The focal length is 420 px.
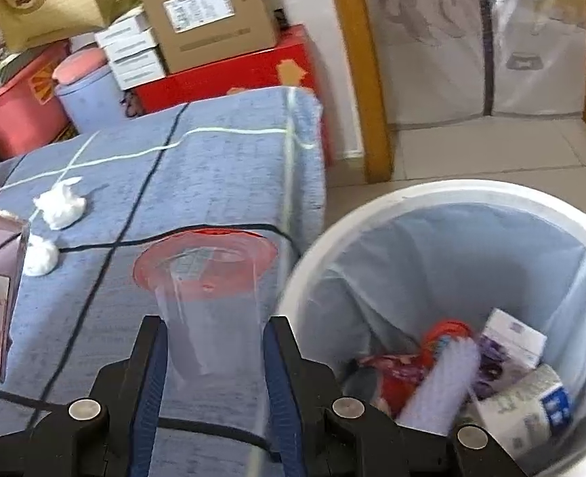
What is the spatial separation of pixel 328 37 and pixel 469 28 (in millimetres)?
525

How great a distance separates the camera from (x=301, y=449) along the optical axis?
0.074 metres

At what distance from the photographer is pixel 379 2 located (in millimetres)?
1077

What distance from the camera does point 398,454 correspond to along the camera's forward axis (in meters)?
0.068

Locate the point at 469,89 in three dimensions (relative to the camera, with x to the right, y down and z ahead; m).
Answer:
(0.604, -0.474, 1.240)

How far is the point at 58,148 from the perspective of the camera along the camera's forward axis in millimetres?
574

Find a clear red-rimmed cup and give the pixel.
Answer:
(210, 305)

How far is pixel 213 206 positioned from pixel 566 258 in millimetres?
289

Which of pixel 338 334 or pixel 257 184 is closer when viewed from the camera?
pixel 338 334

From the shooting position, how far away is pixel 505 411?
0.756ft

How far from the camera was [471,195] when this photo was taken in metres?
0.305

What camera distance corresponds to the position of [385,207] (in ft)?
1.013

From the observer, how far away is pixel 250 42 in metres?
0.789

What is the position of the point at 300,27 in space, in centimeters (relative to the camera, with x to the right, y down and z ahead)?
(3.4, -48.0, 87.6)

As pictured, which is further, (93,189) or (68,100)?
(68,100)

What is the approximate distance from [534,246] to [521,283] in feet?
0.108

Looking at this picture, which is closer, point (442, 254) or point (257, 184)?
point (442, 254)

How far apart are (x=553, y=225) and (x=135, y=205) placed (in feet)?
1.213

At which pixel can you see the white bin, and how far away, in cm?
[472, 245], 31.7 cm
